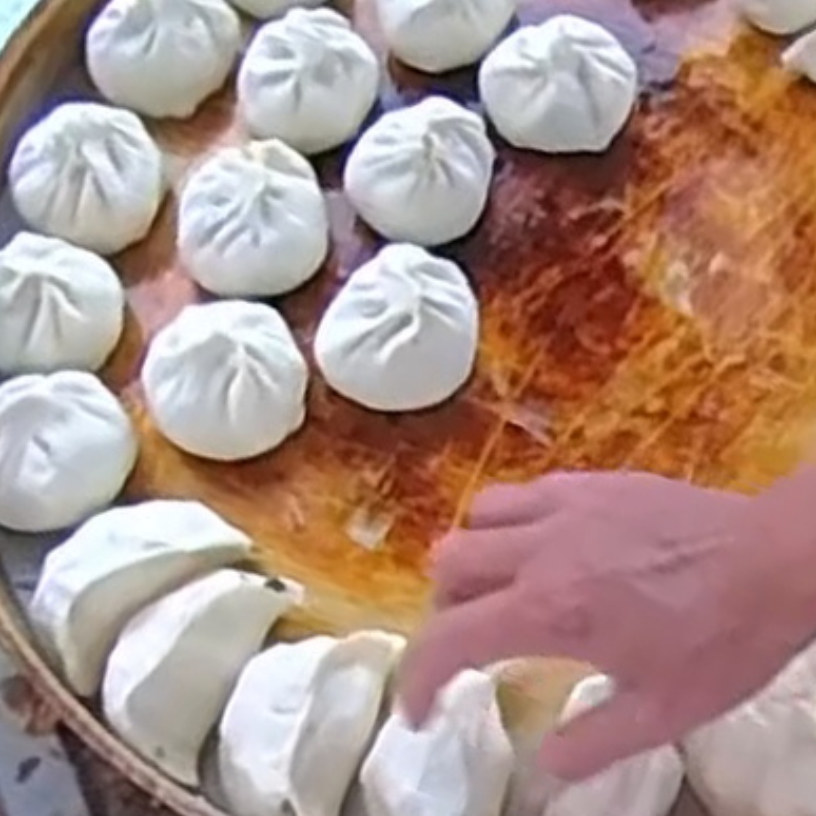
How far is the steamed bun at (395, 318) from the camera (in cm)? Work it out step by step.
Edges: (395, 243), (395, 413)
Physical size: about 7.4 cm
Apparent size = 413 - 243 = 170 px
Focal length: about 1500 px
Distance from the camera = focal length * physical size / apparent size = 1500 * 7.4 / 170 = 65.3 cm
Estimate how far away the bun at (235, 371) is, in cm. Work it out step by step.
Edges: (140, 379), (308, 379)
Physical size: about 7.3 cm
Apparent size = 308 - 140 = 168 px
Distance from the camera = focal length * physical size / apparent size = 1500 * 7.3 / 168 = 65.2 cm
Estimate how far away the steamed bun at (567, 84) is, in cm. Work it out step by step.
Edges: (477, 83), (638, 83)
Physical size: about 7.5 cm
Apparent size = 638 - 477 = 161 px
Distance from the camera = focal length * physical size / apparent size = 1500 * 7.5 / 161 = 69.9 cm
